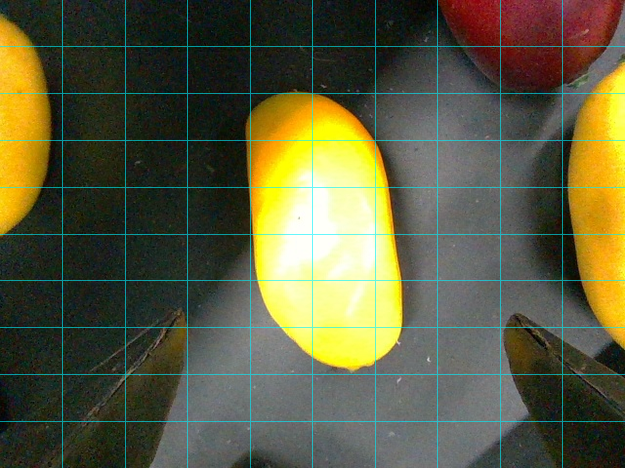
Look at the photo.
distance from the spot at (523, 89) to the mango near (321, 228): 9.6 cm
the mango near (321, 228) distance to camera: 14.4 cm
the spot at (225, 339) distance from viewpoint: 20.9 cm
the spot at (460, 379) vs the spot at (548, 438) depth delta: 10.3 cm
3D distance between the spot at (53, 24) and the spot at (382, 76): 18.2 cm
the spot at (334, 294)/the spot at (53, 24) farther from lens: The spot at (53, 24)
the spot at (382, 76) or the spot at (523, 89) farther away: The spot at (382, 76)
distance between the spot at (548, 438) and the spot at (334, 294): 7.8 cm
